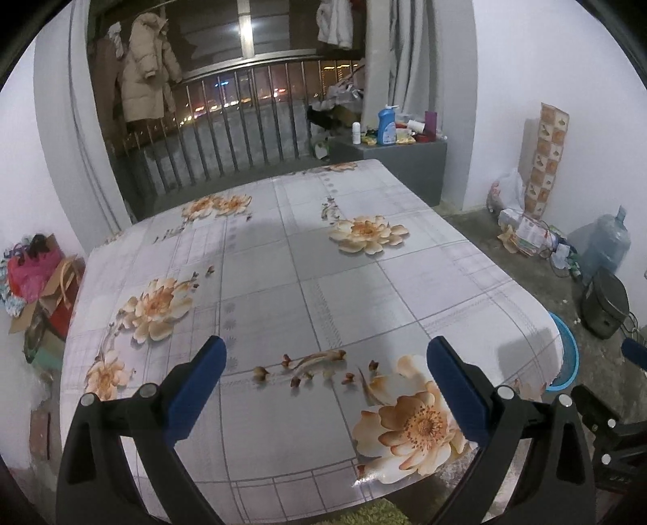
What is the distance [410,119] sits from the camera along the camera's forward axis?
1.15 m

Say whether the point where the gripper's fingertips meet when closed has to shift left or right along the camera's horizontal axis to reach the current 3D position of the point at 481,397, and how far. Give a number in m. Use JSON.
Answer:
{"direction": "right", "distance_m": 0.051}

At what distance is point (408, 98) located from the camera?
1.18 m

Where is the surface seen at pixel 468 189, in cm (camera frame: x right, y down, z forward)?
(84.5, -47.6, 122.3)

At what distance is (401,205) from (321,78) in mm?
2180

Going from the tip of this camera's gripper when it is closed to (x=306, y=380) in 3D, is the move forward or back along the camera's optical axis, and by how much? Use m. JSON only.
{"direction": "forward", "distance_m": 0.065}

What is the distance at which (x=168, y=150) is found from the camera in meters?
1.80

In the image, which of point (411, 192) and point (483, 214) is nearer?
point (411, 192)

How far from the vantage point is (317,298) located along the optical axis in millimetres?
271

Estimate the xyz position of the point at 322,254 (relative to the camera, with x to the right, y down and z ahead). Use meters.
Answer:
(-0.001, -0.022, 0.331)

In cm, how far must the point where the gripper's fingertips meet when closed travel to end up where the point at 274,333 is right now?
12.4

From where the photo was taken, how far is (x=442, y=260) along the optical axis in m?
0.30

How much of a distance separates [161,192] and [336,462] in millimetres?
2668

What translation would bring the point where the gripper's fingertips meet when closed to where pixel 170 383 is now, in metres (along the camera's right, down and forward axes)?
(-0.051, 0.003, -0.064)

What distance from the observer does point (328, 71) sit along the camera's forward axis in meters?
1.76

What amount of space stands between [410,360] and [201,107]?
2439 mm

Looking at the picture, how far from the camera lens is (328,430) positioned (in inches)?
6.28

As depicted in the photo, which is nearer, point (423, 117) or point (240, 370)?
point (240, 370)

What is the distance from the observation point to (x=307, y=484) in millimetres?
127

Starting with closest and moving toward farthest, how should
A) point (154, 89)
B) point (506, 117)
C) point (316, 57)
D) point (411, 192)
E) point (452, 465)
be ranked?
1. point (452, 465)
2. point (411, 192)
3. point (506, 117)
4. point (154, 89)
5. point (316, 57)

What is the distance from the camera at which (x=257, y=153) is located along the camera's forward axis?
215.0 centimetres

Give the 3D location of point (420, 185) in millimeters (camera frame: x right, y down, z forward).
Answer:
(518, -457, 1206)

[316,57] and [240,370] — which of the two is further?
[316,57]

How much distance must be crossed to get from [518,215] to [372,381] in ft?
4.74

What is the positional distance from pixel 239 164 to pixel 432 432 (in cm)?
247.8

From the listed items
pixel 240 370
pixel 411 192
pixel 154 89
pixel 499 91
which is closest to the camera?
pixel 240 370

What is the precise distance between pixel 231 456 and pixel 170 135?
2492mm
